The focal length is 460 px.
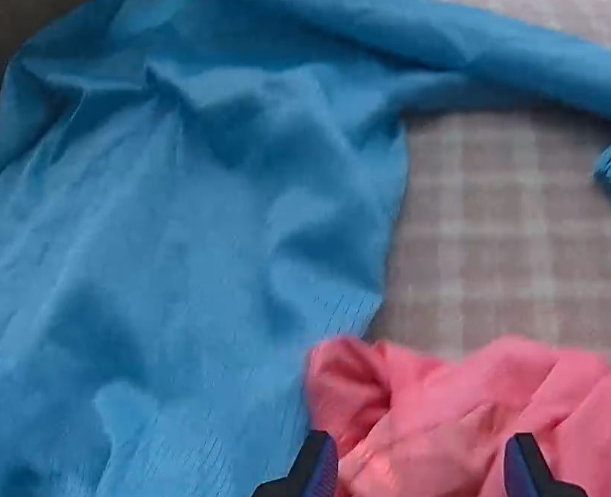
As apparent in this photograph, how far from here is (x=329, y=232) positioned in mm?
261

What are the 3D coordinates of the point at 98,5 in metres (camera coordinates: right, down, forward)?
(-0.298, -0.335, 0.527)

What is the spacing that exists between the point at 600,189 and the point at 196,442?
278mm

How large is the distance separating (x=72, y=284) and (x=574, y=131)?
0.382 meters

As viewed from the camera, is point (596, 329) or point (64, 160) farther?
point (64, 160)

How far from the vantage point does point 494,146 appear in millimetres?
288

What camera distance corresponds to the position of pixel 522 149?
0.918 ft

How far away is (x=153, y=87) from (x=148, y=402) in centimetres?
32.2

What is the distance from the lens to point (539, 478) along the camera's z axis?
8.1 cm

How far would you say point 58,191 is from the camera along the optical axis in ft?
1.328

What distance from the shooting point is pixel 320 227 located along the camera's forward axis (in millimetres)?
263

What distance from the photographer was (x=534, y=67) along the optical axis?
0.288 m

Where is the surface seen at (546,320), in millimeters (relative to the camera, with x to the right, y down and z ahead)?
(123, 35, 213)

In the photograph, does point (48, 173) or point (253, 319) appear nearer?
point (253, 319)

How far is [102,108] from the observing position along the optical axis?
462mm

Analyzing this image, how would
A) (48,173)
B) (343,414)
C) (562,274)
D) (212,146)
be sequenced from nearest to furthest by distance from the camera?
(343,414) → (562,274) → (212,146) → (48,173)

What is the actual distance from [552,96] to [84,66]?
0.539 m

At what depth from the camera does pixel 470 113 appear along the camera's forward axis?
1.023 ft

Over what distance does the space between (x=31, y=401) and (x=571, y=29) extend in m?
0.535

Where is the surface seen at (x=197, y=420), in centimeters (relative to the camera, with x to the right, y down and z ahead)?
(-6.1, 8.8, 23.3)

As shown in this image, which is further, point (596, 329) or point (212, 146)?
point (212, 146)

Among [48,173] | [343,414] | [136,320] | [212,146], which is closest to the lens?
[343,414]

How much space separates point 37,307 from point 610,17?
22.30 inches
